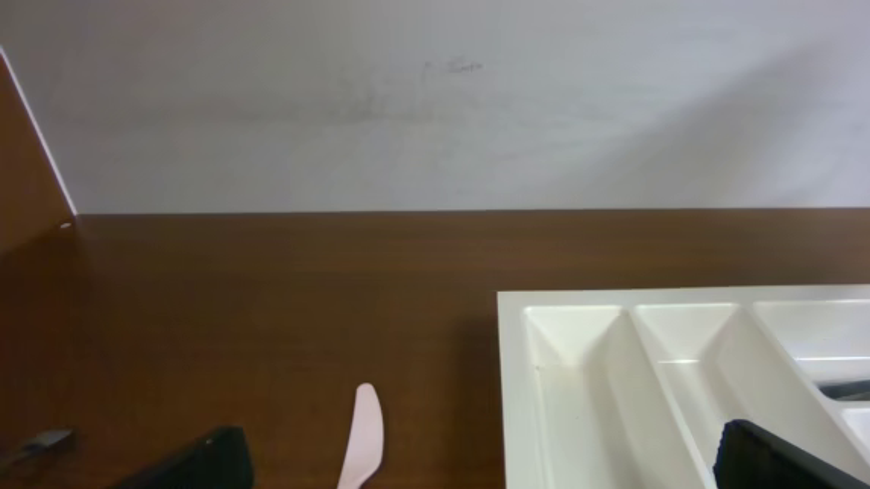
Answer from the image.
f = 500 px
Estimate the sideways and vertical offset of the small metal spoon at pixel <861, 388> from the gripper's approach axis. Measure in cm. The gripper should go 26.3 cm right and 15.1 cm down.
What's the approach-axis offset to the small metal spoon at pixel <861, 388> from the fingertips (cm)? Around 20.3 cm to go.
